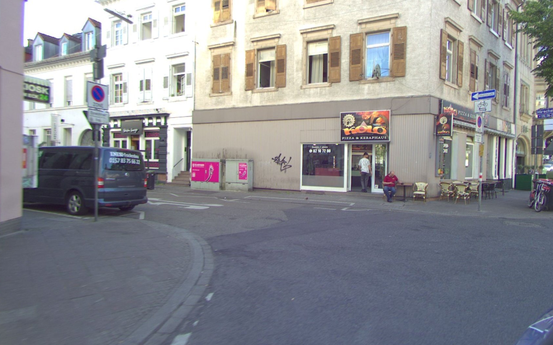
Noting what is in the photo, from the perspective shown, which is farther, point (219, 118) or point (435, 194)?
point (219, 118)

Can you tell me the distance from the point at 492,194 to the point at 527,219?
24.5ft

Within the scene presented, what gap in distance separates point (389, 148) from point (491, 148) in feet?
29.0

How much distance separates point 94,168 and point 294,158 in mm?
9419

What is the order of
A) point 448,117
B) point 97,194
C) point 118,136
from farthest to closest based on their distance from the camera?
point 118,136
point 448,117
point 97,194

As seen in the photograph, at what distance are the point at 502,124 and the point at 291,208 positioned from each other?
15702 mm

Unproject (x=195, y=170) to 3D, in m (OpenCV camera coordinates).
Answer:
(-4.52, -0.10, 18.13)

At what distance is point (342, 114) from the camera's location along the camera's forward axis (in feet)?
48.2

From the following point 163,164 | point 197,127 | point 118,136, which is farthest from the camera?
point 118,136

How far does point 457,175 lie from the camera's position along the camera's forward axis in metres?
15.4

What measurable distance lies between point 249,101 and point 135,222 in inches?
419

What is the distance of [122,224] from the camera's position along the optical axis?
7524mm

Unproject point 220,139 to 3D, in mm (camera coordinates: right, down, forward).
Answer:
(-3094, -1786, 17999)

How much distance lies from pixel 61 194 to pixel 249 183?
29.2 ft

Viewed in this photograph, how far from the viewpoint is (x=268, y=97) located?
16684 millimetres

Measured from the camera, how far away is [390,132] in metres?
13.7

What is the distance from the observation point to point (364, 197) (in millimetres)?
14278

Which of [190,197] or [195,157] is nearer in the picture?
[190,197]

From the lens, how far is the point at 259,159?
667 inches

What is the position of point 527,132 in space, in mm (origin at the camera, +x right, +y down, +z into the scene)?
(18143, -2796, 23265)

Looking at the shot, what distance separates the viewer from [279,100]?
1635 cm

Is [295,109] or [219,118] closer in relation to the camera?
[295,109]

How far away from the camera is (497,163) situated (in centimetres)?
1895
